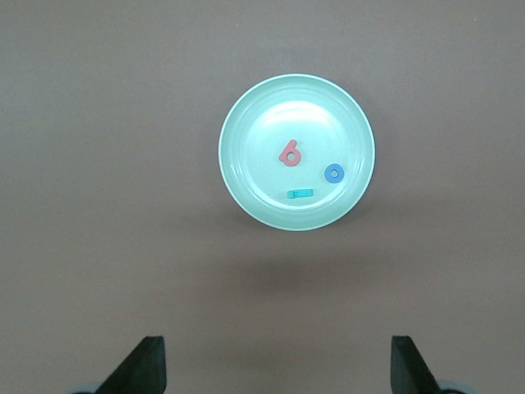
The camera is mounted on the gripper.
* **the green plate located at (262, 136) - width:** 0.197 meters.
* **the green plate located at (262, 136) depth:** 0.497 meters.
